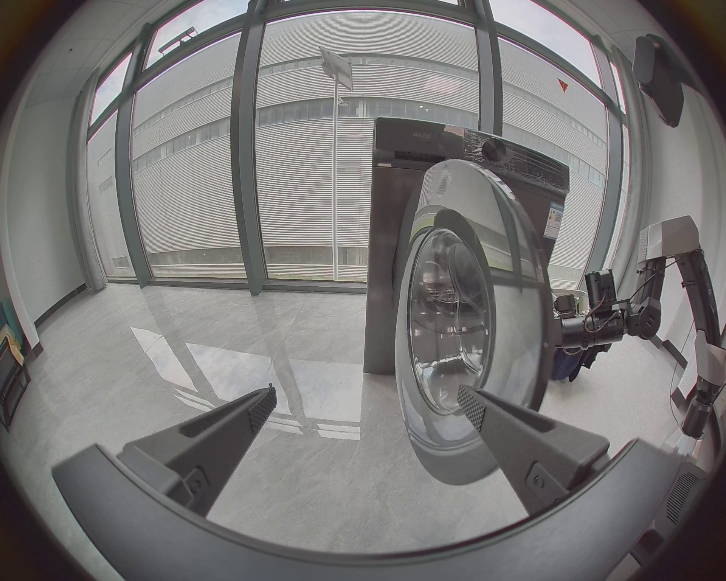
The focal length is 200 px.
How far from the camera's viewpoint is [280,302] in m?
1.226

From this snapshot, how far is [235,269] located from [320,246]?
2.304ft

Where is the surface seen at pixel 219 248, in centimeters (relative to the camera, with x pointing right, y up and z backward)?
(-107.8, 31.2, -126.3)

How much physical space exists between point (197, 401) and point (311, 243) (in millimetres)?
1070

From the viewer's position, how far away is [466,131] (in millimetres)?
350

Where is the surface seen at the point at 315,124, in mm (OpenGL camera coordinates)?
(-276, 968, -918)

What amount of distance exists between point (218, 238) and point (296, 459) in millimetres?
1461

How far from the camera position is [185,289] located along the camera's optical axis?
1311 millimetres

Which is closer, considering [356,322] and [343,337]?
[343,337]

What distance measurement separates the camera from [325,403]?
2.054 ft

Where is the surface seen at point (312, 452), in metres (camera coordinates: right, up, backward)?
(-0.149, -0.479, -0.470)

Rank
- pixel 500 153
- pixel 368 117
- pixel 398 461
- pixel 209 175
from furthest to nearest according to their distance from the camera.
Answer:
pixel 209 175 > pixel 368 117 > pixel 398 461 > pixel 500 153

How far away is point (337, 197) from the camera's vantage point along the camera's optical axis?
112.4 centimetres

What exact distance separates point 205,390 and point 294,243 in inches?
39.24

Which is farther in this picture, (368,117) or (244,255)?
(244,255)

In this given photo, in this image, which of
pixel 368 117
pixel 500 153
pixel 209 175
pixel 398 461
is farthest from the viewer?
pixel 209 175

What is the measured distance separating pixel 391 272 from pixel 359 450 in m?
0.535

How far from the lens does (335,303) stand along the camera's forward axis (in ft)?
4.035

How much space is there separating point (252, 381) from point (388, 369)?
1.773ft

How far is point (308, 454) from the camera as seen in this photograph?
0.461 meters

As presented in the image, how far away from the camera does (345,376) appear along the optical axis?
739mm

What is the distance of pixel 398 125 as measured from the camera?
1.188ft
